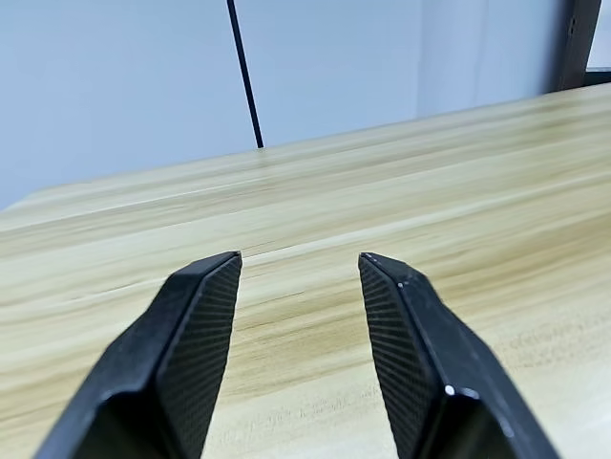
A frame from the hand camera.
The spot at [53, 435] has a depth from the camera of 1.7 in.
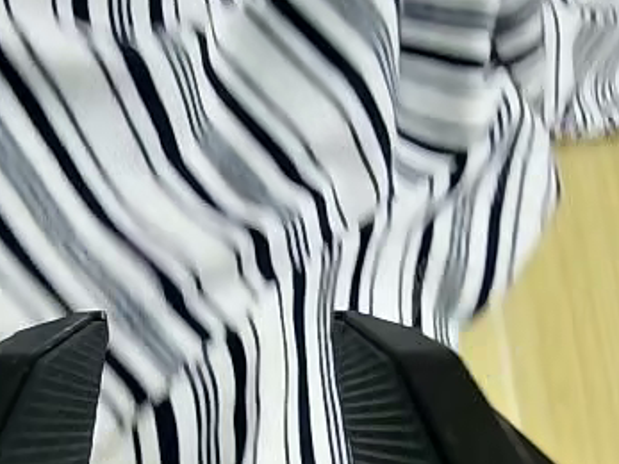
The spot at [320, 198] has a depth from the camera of 6.4 in.
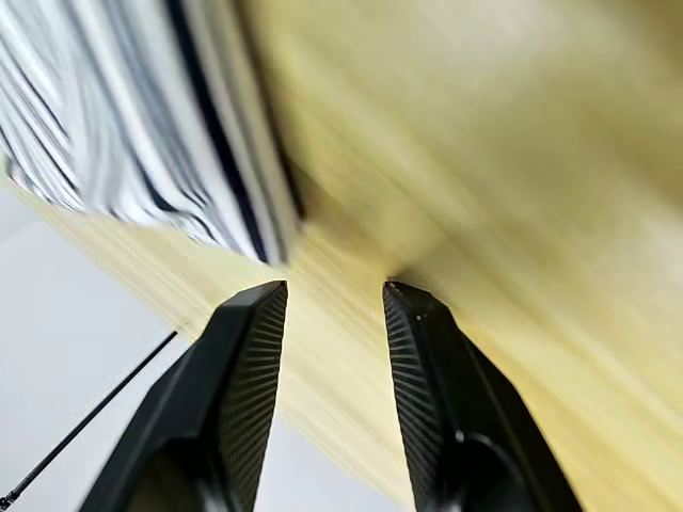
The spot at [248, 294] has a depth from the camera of 3.1 in.
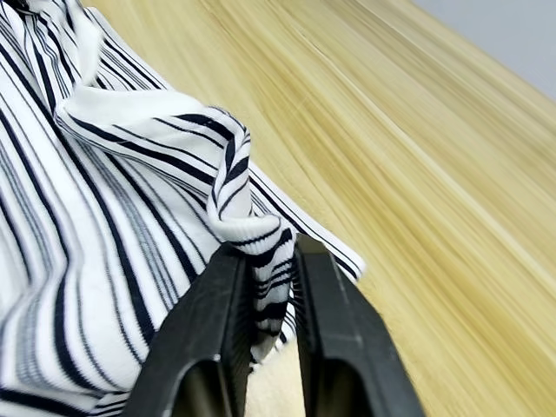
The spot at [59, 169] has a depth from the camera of 5.3 in.
